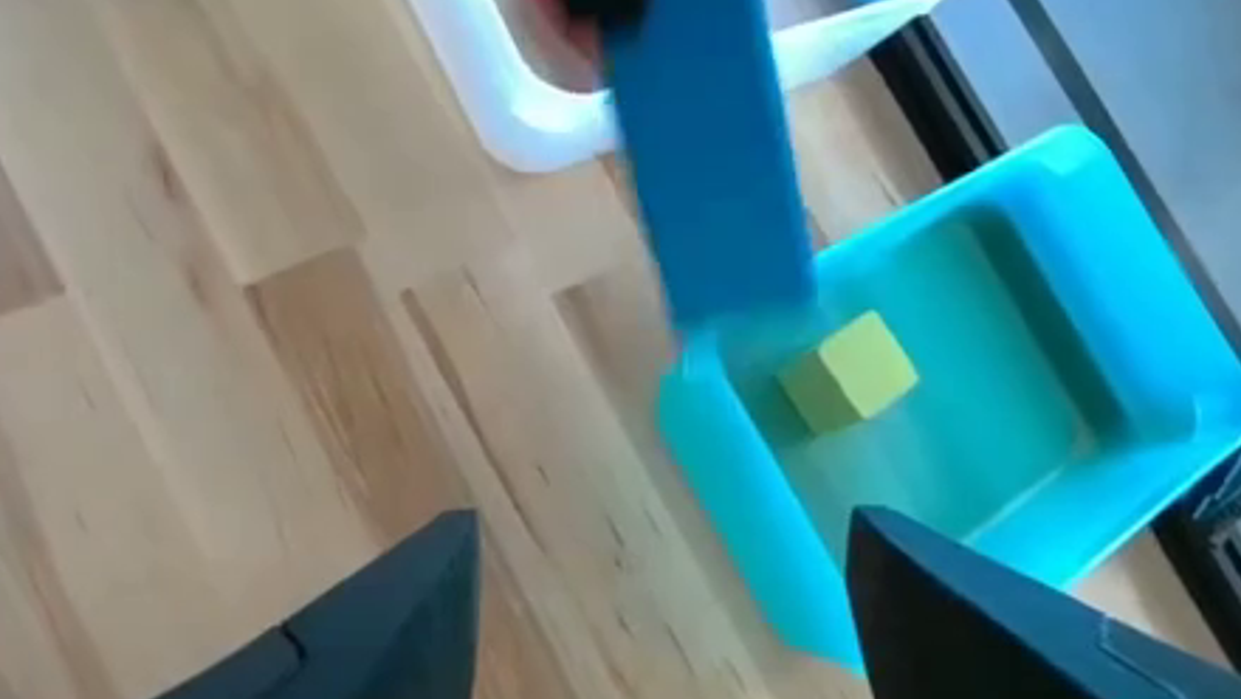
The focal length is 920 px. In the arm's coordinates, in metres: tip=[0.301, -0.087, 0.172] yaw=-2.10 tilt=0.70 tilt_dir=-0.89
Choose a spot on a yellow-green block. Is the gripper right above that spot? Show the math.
Yellow-green block: pixel (847, 376)
Where the gripper would land: (449, 613)
Offset right in the picture ≈ 0.127 m
Offset up in the picture ≈ 0.079 m
Picture right, in the arm's axes = (cos(yaw), sin(yaw)) = (cos(-2.10), sin(-2.10)) = (-0.505, -0.863)
Picture up, in the arm's axes = (-sin(yaw), cos(yaw)) = (0.863, -0.505)
Move = offset right · picture right + offset up · picture up = 0.127 · (-0.505, -0.863) + 0.079 · (0.863, -0.505) = (0.004, -0.149) m
New position = tip + move = (0.301, -0.087) + (0.004, -0.149) = (0.305, -0.236) m
Distance to move = √(0.004² + (-0.149)²) = 0.149 m
Lined up (within 0.02 m)? 0.149 ≥ 0.02, so no
